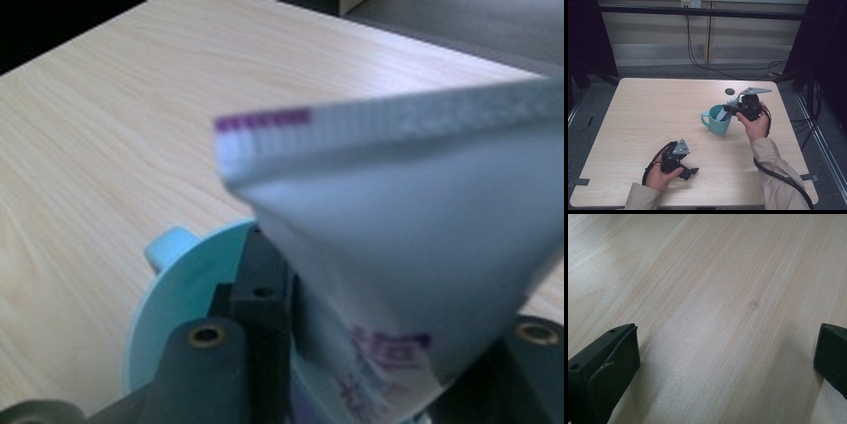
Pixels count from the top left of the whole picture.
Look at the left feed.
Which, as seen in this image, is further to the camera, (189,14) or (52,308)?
(189,14)

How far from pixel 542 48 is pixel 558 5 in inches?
11.83

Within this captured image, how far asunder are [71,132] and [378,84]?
0.837 ft

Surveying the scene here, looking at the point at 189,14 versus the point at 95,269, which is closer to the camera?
the point at 95,269

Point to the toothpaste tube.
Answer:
(450, 238)

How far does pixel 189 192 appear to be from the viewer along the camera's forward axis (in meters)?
0.333

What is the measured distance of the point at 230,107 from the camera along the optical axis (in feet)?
1.303

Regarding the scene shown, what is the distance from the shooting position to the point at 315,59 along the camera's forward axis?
42.6 cm

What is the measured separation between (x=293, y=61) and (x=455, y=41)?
1.472 metres

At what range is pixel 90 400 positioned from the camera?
0.772 ft

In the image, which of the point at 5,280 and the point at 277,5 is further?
the point at 277,5

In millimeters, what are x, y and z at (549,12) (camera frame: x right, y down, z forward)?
(949, -706, 1712)

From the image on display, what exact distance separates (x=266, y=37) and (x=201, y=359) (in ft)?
1.459

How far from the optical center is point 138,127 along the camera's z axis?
40.1cm

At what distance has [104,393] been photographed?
0.236 meters

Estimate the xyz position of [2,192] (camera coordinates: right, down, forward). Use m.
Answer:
(-0.208, -0.014, 0.372)

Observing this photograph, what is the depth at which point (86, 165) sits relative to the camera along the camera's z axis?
0.376 m

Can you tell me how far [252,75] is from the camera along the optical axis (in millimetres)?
426
